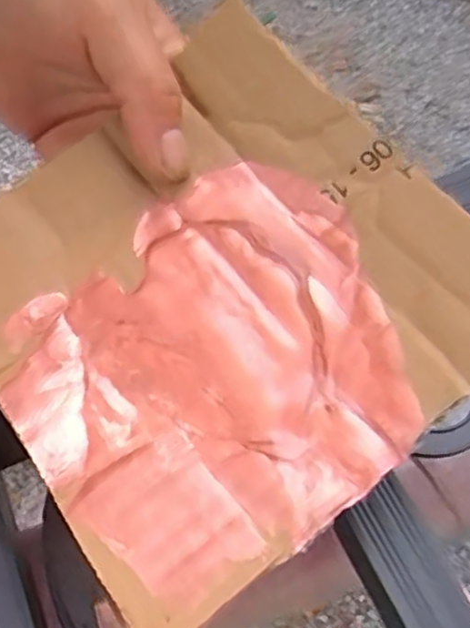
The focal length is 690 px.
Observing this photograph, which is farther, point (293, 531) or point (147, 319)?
point (147, 319)

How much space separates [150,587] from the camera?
192 millimetres

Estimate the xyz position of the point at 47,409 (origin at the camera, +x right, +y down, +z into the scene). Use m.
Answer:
(-0.059, 0.030, 0.218)

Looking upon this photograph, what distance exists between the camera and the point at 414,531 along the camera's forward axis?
24.6 cm

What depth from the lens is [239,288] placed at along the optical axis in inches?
9.02

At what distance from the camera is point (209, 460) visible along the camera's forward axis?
8.32 inches

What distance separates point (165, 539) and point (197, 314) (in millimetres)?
71

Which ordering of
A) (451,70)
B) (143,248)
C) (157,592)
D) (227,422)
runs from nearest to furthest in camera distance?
(157,592) → (227,422) → (143,248) → (451,70)

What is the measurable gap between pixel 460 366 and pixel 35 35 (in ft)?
0.570

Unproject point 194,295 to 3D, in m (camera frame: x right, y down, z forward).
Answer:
(-0.014, -0.006, 0.231)

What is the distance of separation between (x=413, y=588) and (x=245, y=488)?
7.6 centimetres

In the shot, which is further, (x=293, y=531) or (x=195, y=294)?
(x=195, y=294)

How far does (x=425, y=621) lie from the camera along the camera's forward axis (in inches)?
9.05

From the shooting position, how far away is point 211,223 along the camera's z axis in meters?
0.235

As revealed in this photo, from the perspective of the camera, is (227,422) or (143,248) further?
(143,248)

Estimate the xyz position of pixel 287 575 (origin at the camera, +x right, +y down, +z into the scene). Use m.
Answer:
(0.022, 0.108, 0.287)

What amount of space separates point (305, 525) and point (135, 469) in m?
0.054

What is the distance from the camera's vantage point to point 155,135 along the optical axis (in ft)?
0.742

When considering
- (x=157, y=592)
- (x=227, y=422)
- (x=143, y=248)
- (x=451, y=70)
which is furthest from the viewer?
(x=451, y=70)

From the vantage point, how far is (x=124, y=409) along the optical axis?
0.220 meters

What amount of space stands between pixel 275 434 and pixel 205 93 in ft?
0.397

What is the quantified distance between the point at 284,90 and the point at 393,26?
1238 millimetres

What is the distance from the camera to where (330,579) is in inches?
11.53
